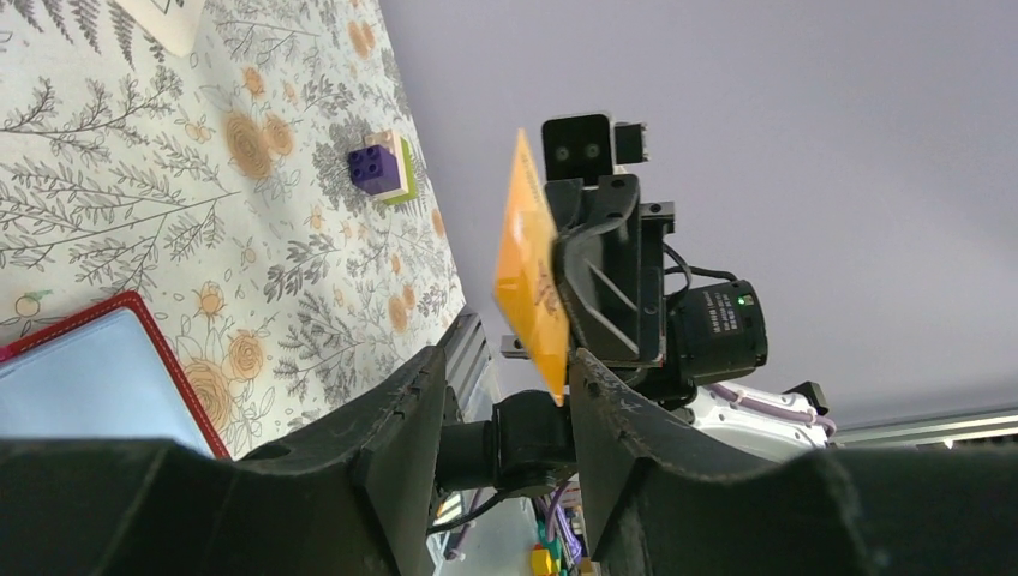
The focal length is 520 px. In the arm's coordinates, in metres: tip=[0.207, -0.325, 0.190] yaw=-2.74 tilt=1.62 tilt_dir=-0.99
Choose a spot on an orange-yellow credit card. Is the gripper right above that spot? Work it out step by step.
Orange-yellow credit card: pixel (528, 300)
Where the gripper would land: (504, 358)
Error right in the image ~ -0.010 m, after correcting for the viewing angle (in raw pixels, the point is right of the landing spot)
Error up in the image ~ 0.011 m
Image right, in the arm's axes = (cos(yaw), sin(yaw)) = (cos(-2.74), sin(-2.74)) = (-0.920, -0.391)
Image up, in the arm's axes = (-sin(yaw), cos(yaw)) = (0.391, -0.920)
Move = error right * image right + error up * image up = -0.010 * (-0.920, -0.391) + 0.011 * (0.391, -0.920) = (0.014, -0.006) m
Target = tip + move = (0.207, -0.325) + (0.014, -0.006) = (0.221, -0.331) m
Distance to move = sqrt(0.014**2 + (-0.006)**2) = 0.015 m
Lined up (within 0.02 m)? 0.015 < 0.02, so yes
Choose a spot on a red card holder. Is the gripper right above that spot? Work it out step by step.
Red card holder: pixel (129, 300)
Where the gripper would land: (504, 358)
Error right in the image ~ -0.012 m
Error up in the image ~ 0.072 m
Image right, in the arm's axes = (cos(yaw), sin(yaw)) = (cos(-2.74), sin(-2.74)) = (-0.920, -0.391)
Image up, in the arm's axes = (-sin(yaw), cos(yaw)) = (0.391, -0.920)
Move = error right * image right + error up * image up = -0.012 * (-0.920, -0.391) + 0.072 * (0.391, -0.920) = (0.039, -0.062) m
Target = tip + move = (0.207, -0.325) + (0.039, -0.062) = (0.246, -0.387) m
Distance to move = sqrt(0.039**2 + (-0.062)**2) = 0.073 m
Lined up (within 0.02 m)? 0.073 >= 0.02, so no
